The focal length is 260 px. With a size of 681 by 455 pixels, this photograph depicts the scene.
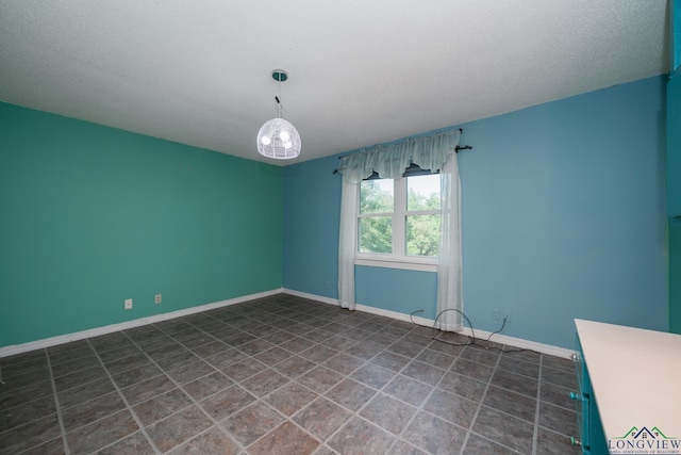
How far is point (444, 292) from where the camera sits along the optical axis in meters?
2.97

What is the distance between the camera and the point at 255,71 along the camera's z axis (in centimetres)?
199

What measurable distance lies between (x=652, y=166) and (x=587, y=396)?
2129 mm

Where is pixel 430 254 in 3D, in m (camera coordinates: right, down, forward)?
(1.14, 0.34, 3.26)

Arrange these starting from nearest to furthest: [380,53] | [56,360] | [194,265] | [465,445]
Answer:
[465,445] < [380,53] < [56,360] < [194,265]

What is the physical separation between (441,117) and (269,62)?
186 cm

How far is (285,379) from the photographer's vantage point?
2061 mm

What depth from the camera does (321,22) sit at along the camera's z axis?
152cm

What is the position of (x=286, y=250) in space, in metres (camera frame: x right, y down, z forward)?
(-1.02, 0.44, 4.87)

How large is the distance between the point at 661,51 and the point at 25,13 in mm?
3965

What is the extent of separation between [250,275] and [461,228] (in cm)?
339

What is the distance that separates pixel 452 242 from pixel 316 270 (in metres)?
2.32

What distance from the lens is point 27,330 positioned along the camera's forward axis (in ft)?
8.26

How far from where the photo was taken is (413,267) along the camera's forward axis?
3.30m

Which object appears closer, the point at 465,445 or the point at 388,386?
the point at 465,445

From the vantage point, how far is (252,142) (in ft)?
11.7

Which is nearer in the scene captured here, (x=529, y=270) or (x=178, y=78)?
(x=178, y=78)

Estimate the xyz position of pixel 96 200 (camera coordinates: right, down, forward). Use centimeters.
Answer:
(-278, -30, 292)

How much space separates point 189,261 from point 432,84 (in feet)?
12.2

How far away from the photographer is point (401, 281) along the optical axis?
3.42 m

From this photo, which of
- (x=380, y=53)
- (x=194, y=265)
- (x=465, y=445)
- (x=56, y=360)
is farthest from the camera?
(x=194, y=265)

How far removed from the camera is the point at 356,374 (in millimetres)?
2141

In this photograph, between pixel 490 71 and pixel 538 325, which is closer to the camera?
pixel 490 71
